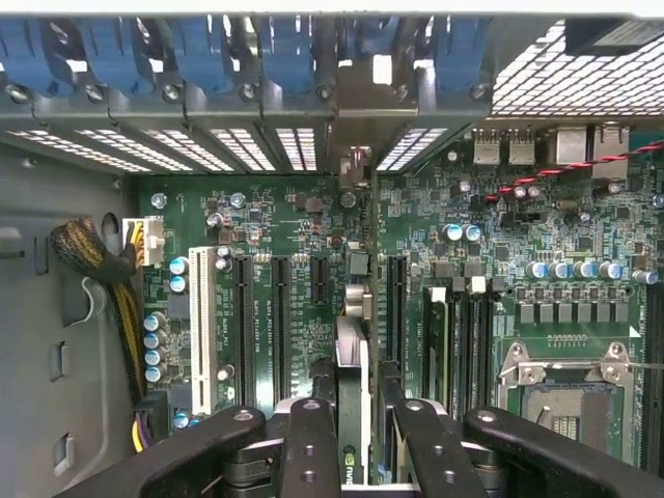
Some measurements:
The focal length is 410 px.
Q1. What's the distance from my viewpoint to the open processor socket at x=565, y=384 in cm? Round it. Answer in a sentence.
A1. The distance between the lens and the open processor socket at x=565, y=384 is 22 cm.

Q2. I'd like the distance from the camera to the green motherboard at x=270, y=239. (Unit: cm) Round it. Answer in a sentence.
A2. Seen from the camera, the green motherboard at x=270, y=239 lies at a depth of 22 cm.

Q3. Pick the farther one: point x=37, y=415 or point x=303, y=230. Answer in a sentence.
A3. Between point x=303, y=230 and point x=37, y=415, the one that lies farther from the camera is point x=303, y=230.

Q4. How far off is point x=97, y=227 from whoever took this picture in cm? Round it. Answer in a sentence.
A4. Point x=97, y=227 has a depth from the camera of 19 cm.

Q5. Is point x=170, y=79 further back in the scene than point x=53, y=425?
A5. no

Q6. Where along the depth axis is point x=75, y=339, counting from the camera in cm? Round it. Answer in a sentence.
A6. From the lens, point x=75, y=339 is about 17 cm away.

